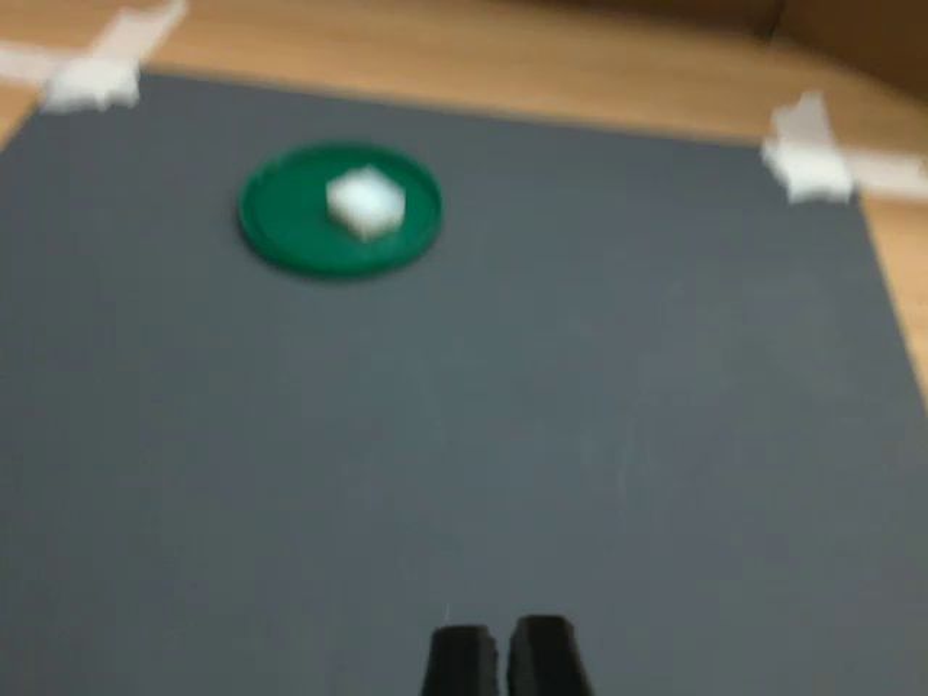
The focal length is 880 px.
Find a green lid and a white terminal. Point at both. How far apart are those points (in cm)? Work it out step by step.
Green lid: at (284, 234), depth ≈ 36.7 cm
White terminal: at (363, 202), depth ≈ 37.2 cm
Difference across the image ≈ 3.5 cm
Depth difference = 37.2 - 36.7 = 0.5 cm
Straight-line distance = √(difference across the image² + depth difference²) = √(3.5² + 0.5²) = 3.5 cm
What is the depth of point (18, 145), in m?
0.40
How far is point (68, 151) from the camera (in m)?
0.40
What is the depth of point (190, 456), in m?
0.29
